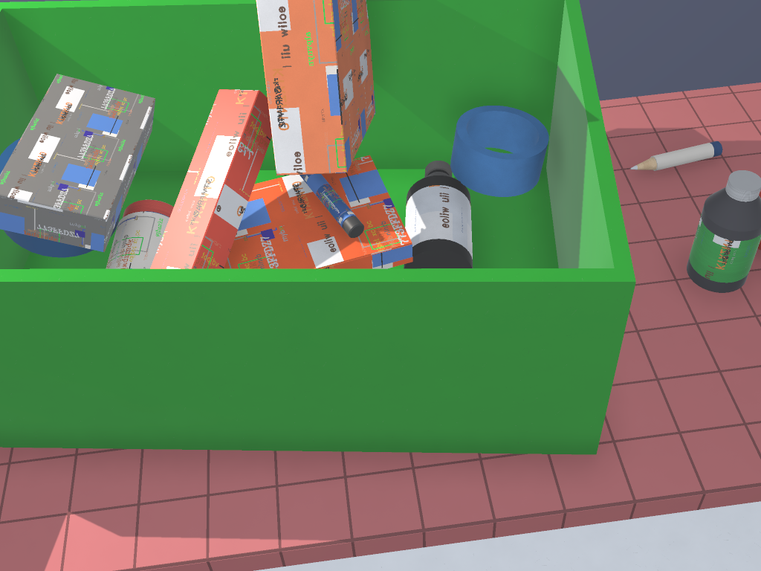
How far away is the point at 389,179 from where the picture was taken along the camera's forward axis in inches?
41.49

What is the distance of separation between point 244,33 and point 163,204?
8.02 inches

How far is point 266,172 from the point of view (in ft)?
3.523

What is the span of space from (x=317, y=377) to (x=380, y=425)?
3.23 inches

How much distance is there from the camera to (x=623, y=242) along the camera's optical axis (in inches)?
25.94

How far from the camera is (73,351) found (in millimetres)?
718

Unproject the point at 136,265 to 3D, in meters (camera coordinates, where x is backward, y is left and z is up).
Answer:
(-0.831, 0.224, 0.018)

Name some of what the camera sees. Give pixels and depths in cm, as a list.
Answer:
- box [217, 183]: 74.0 cm
- bottle [439, 220]: 90.1 cm

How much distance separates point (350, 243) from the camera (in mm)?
778

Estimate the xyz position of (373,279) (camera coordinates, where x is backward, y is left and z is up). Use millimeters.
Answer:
(-646, 5, 4)

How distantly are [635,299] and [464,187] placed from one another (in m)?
0.209

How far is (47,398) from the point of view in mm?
767

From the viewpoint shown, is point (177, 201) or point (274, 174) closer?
point (177, 201)

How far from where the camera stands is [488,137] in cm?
99.4

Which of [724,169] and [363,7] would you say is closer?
[363,7]

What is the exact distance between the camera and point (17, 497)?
791 millimetres

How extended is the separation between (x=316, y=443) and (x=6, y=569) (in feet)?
0.898

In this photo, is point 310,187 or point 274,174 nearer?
point 310,187
